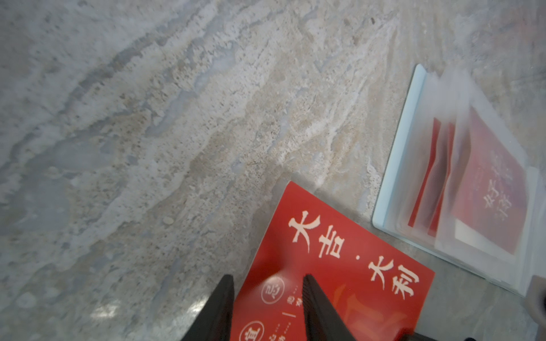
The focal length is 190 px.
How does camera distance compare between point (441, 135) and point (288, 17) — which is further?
point (441, 135)

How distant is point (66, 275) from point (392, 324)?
19.8 cm

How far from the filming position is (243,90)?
0.110m

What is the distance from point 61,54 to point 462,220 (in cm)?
26.8

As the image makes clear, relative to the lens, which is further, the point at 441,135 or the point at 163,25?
the point at 441,135

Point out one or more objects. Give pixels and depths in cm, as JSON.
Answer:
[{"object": "album", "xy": [392, 182], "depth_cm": 16.4}, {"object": "table", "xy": [178, 133], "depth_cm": 9.8}]

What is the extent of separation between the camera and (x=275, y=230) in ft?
0.344

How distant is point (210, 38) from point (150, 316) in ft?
0.455

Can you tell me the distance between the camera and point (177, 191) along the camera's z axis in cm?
9.9

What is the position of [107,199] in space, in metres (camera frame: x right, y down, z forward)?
(-0.074, 0.011, 0.087)

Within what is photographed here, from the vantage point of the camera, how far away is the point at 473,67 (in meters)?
0.211

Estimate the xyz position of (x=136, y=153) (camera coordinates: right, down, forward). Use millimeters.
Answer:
(-63, -9, 91)

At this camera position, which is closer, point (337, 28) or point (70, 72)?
point (70, 72)

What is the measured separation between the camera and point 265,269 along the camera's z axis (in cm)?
10.3

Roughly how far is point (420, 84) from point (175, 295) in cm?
24.1

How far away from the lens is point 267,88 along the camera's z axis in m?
0.116

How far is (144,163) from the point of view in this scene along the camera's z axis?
92mm

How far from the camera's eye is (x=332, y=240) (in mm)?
118
